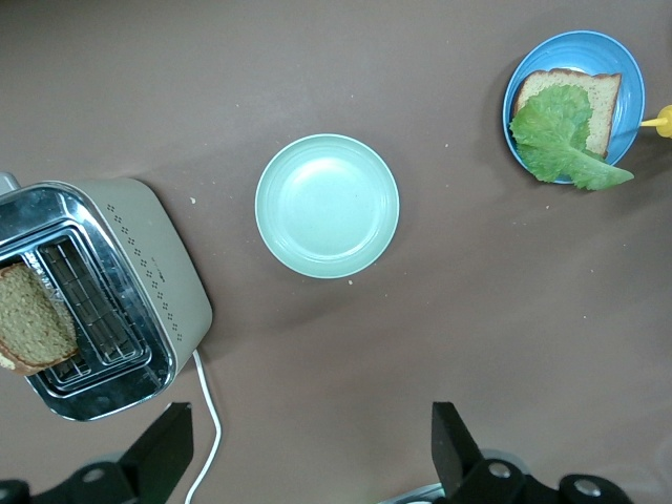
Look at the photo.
How far does the spot at pixel x=6, y=210 sit from the spot at pixel x=499, y=288 (inches)?
24.4 inches or so.
Along the viewing direction, how far away is the spot at pixel x=488, y=56 (inches)?
I'd say 21.7 inches.
how far is it the spot at pixel x=390, y=445 to the spot at pixel x=473, y=61
Give it in inches.
Close to 23.7 inches.
Camera distance of the spot at pixel x=390, y=445 (inches)?
Around 26.5 inches.
How far back from the lens is the spot at pixel x=6, y=210 (inches)?
The depth is 15.2 inches.
depth from camera for the spot at pixel x=604, y=226
Give it in inches.
It's roughly 24.1 inches from the lens.
Distance of the spot at pixel x=390, y=151 relative to the spot at pixel x=604, y=226 (inches)?
It comes to 13.7 inches.
